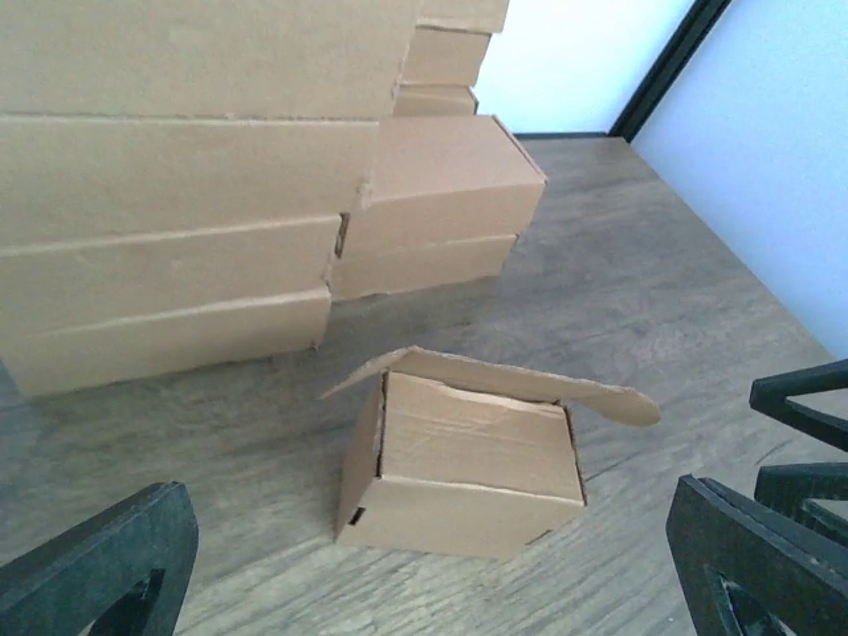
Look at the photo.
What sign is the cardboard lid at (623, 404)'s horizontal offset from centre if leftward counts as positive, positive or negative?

negative

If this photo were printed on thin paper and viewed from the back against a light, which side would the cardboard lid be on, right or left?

left

